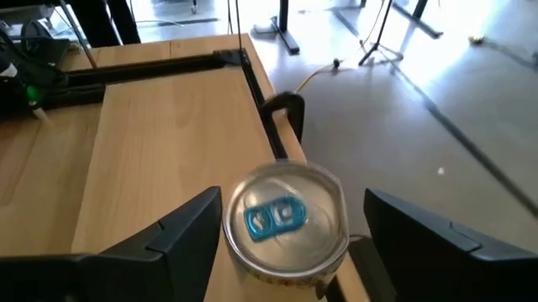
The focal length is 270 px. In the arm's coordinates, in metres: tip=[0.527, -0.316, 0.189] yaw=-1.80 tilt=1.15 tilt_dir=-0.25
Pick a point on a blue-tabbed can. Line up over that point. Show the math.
Blue-tabbed can: pixel (286, 219)
Spot straight below the gripper: (297, 212)
Gap right in the picture ~ -0.005 m
Gap up in the picture ~ -0.003 m
Picture right, in the arm's axes = (cos(yaw), sin(yaw)) = (cos(-1.80), sin(-1.80)) = (-0.227, -0.974)
Picture up, in the arm's axes = (-sin(yaw), cos(yaw)) = (0.974, -0.227)
Move = gap right * picture right + gap up * picture up = -0.005 * (-0.227, -0.974) + (-0.003) * (0.974, -0.227) = (-0.002, 0.006) m
Target = tip + move = (0.527, -0.316) + (-0.002, 0.006) = (0.525, -0.310) m
Distance to move = sqrt((-0.002)**2 + 0.006**2) = 0.006 m
Lined up already (within 0.02 m)? 0.006 < 0.02, so yes
